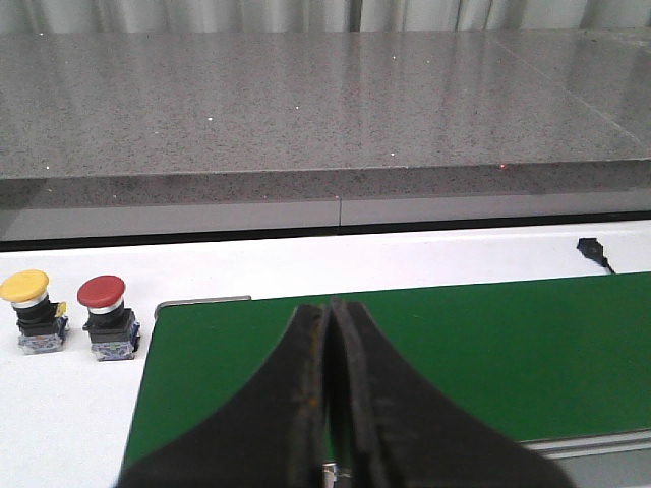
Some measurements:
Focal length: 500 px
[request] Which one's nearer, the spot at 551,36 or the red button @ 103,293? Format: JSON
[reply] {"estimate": "red button @ 103,293"}
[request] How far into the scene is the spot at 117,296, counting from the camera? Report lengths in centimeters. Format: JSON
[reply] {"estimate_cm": 42.7}
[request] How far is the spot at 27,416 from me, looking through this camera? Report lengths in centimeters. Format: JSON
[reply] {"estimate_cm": 41.1}
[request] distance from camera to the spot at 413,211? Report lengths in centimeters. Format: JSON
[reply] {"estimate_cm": 62.4}
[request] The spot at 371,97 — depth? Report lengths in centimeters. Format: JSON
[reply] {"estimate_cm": 76.5}
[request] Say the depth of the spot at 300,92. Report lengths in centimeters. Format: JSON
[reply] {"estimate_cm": 78.3}
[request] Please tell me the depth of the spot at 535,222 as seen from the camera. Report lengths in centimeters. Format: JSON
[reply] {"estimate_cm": 64.9}
